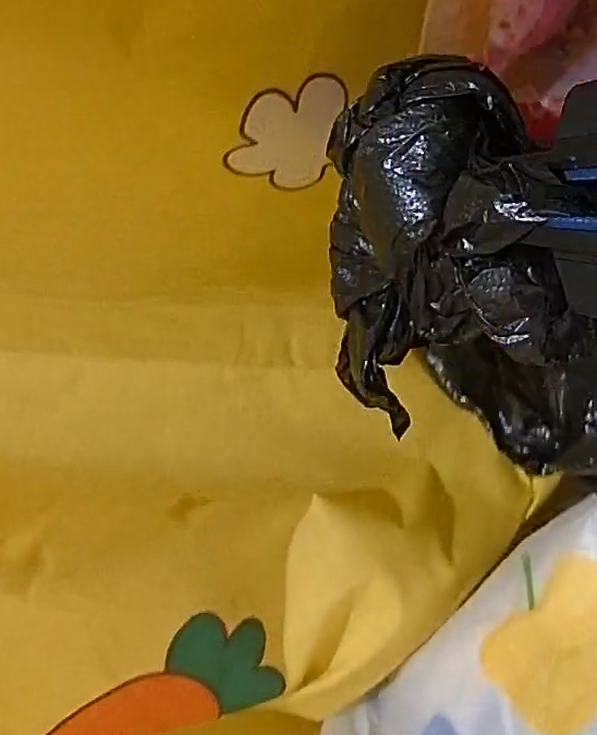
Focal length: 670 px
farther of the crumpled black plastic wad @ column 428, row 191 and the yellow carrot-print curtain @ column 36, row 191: yellow carrot-print curtain
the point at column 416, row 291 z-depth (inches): 5
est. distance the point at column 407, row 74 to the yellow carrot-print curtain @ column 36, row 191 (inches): 7
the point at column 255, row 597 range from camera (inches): 11
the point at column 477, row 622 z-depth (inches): 11
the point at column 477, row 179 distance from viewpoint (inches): 4
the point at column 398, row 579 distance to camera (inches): 12
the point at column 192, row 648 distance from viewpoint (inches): 10
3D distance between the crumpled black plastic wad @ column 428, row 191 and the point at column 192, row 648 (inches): 9
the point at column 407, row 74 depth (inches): 5
